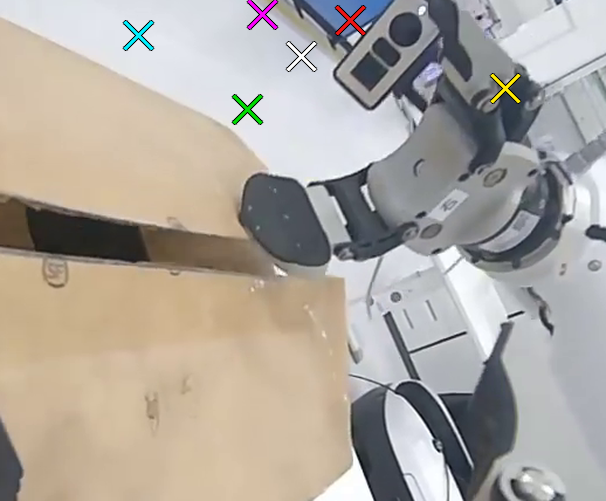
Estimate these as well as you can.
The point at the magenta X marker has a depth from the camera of 3.7 metres.
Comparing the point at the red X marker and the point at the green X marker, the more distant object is the point at the red X marker.
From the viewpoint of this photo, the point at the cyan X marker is 2.1 metres away.
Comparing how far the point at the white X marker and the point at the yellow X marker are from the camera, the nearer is the point at the yellow X marker.
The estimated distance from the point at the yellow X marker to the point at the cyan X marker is 2.1 metres.
